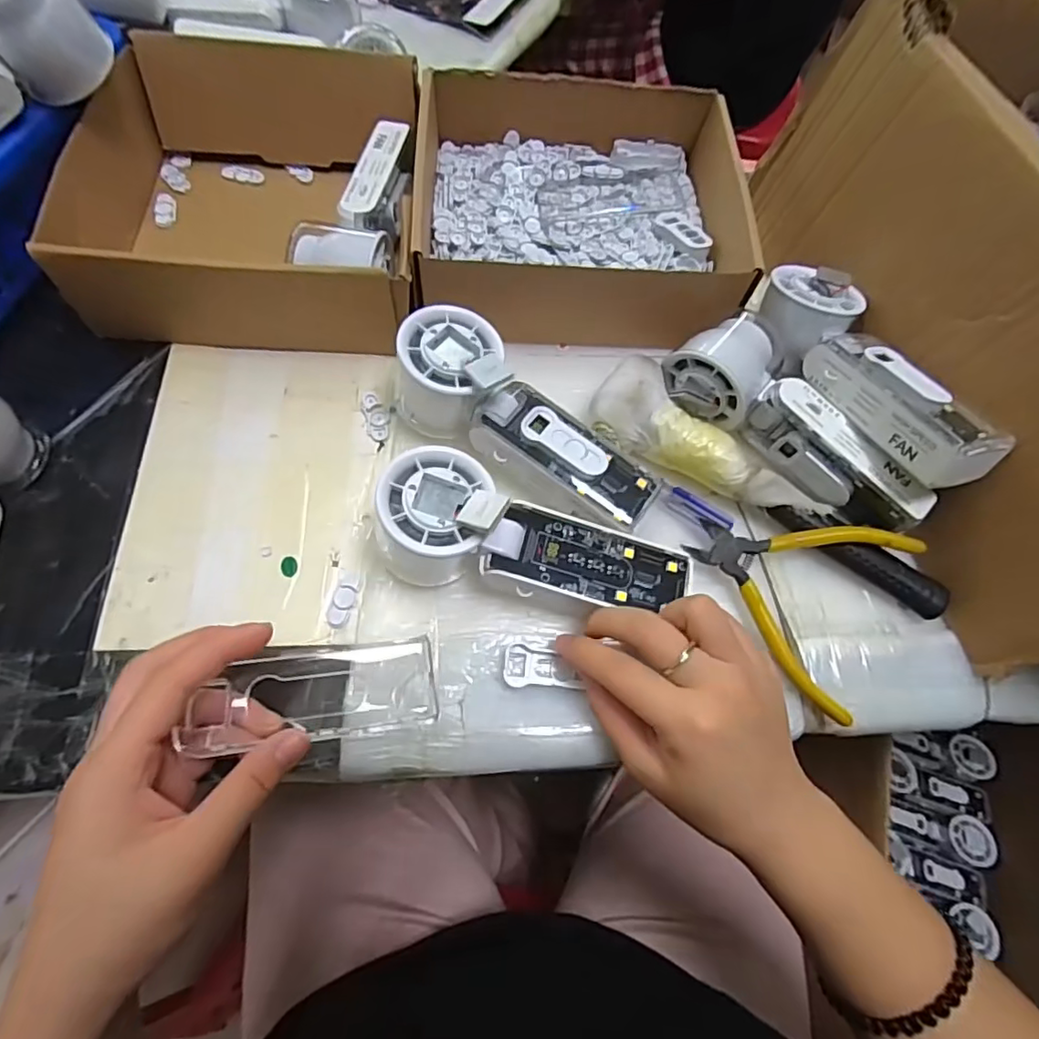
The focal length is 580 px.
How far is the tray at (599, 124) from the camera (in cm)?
39.8
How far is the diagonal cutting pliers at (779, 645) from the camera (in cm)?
32.0
